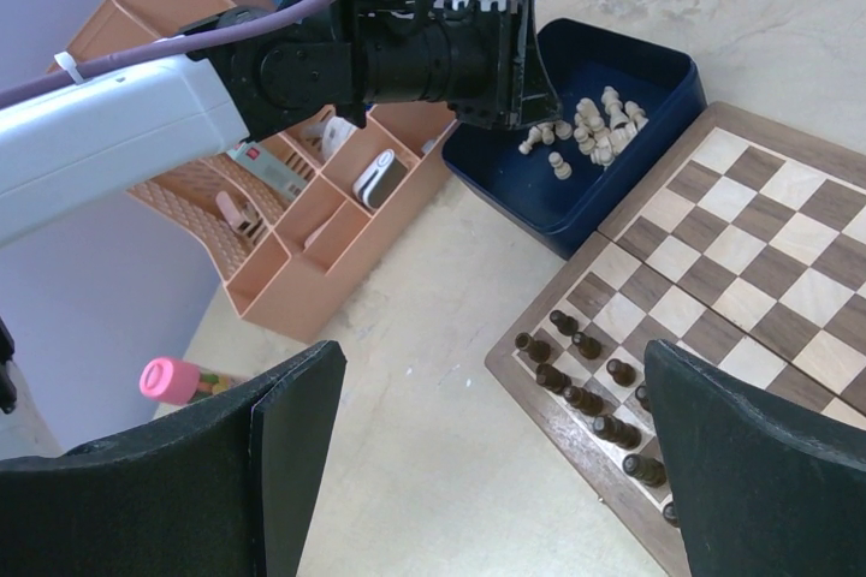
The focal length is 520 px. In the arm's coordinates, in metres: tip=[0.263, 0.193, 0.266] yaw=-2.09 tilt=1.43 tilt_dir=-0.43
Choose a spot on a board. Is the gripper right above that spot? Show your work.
Board: pixel (787, 257)
Spot straight below the gripper: (686, 476)
Gap right in the picture ≈ 0.088 m
Gap up in the picture ≈ 0.130 m
Picture right, in the arm's axes = (cos(yaw), sin(yaw)) = (cos(-2.09), sin(-2.09)) = (-0.496, -0.868)
Picture up, in the arm's axes = (-sin(yaw), cos(yaw)) = (0.868, -0.496)
Move = gap right × picture right + gap up × picture up = 0.088 × (-0.496, -0.868) + 0.130 × (0.868, -0.496) = (0.069, -0.141) m
New position = tip + move = (0.263, 0.193) + (0.069, -0.141) = (0.332, 0.052) m
Length of the move = √(0.069² + (-0.141)²) = 0.157 m
Lined up (within 0.02 m)? 0.157 ≥ 0.02, so no
